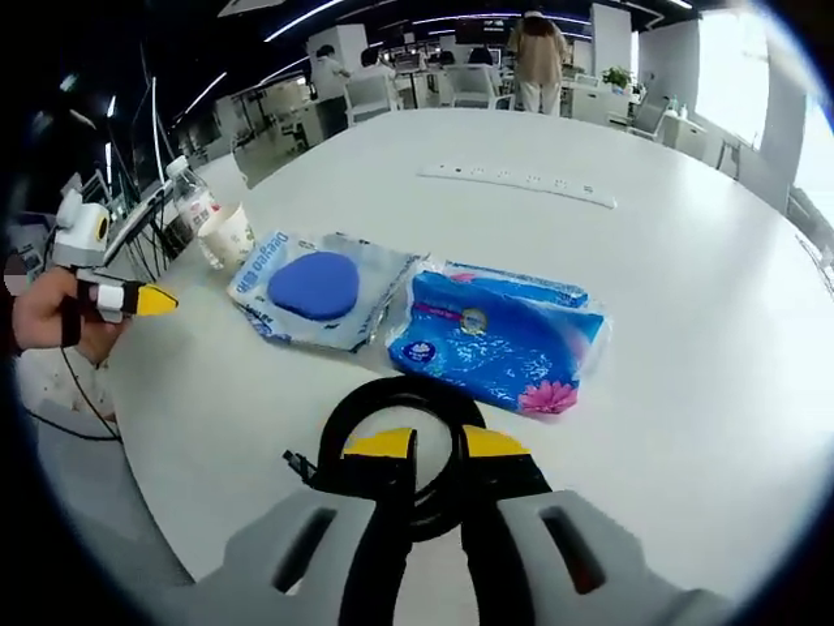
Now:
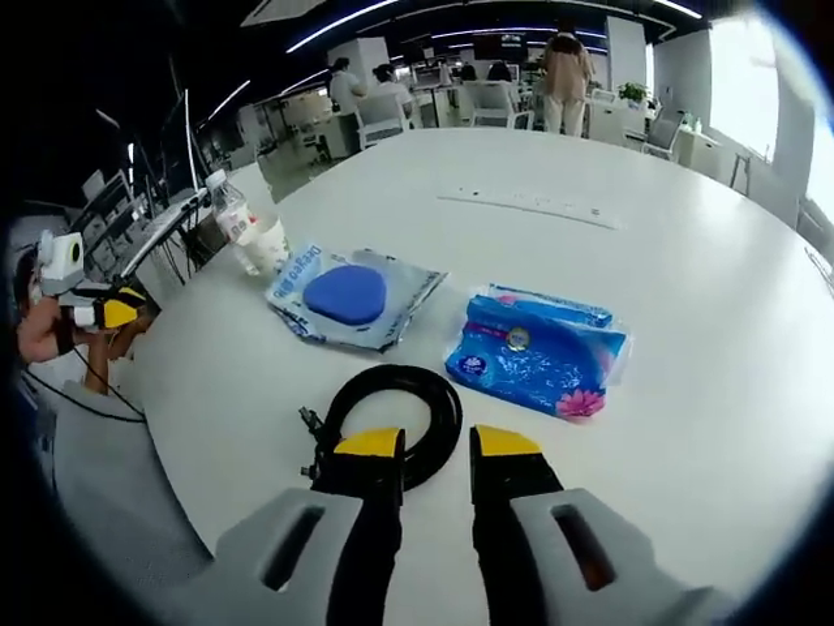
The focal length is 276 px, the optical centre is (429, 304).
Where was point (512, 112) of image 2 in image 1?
[493, 96]
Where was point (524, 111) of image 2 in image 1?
[505, 95]
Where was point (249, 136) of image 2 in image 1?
[226, 128]
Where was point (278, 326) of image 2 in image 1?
[243, 326]
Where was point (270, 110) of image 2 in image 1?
[247, 101]
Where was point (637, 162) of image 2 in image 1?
[621, 141]
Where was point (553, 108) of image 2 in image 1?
[530, 92]
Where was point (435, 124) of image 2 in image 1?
[415, 107]
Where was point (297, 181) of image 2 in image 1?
[272, 169]
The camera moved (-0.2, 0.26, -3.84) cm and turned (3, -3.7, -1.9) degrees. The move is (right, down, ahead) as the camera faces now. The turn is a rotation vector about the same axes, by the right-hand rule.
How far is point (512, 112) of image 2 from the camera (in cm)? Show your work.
In image 1: (493, 96)
Lens distortion: too large to triangulate
Estimated depth ≈ 197.1 cm
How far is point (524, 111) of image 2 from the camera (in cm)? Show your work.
In image 1: (505, 95)
Lens distortion: too large to triangulate
Estimated depth ≈ 203.7 cm
